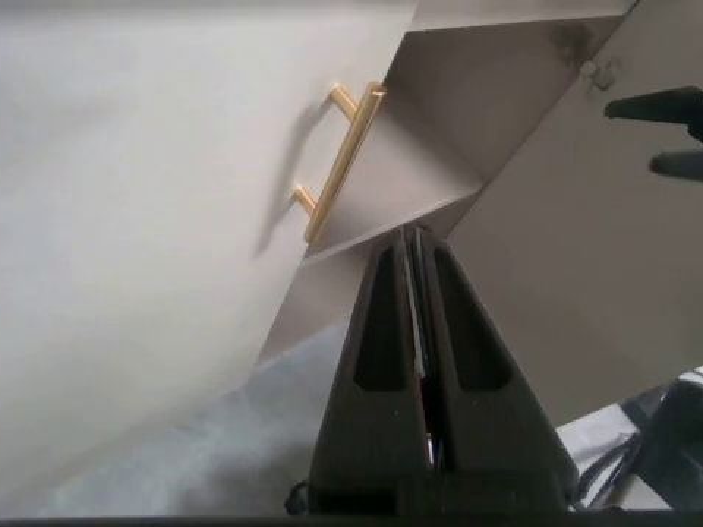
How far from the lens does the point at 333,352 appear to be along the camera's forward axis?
0.94 m

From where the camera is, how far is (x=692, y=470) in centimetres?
52.6

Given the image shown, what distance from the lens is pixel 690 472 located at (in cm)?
52.5

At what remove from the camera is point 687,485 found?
0.52m
